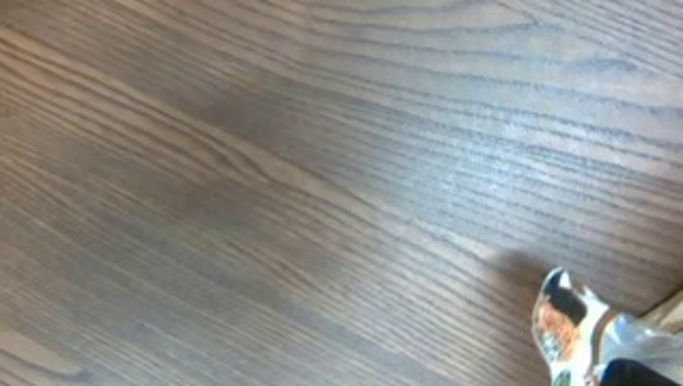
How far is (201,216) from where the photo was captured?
0.391m

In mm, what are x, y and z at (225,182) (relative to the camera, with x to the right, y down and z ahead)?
(-66, -6, 389)

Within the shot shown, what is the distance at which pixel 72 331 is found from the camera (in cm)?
39.5

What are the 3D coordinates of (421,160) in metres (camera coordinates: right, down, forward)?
(0.041, -0.018, 0.390)

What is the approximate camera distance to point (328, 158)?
15.33 inches

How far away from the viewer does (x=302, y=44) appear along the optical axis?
1.259 ft

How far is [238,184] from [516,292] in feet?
0.523

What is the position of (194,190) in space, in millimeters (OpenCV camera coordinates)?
(-83, -1, 389)

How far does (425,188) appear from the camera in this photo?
39.2 cm

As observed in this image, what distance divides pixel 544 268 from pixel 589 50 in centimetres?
11.6

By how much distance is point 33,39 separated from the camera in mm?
380

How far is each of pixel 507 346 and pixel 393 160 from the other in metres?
0.116

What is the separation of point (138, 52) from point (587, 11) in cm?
24.1

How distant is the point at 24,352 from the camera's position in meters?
0.396

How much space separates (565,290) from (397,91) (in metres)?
0.134

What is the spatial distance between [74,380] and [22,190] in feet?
0.381

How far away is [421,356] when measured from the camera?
40.0cm

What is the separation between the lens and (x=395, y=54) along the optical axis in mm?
385
